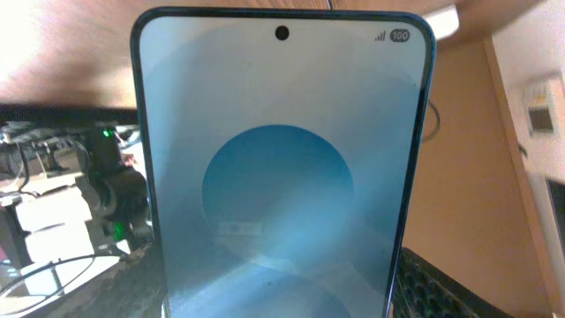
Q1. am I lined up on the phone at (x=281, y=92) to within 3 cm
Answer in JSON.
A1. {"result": false}

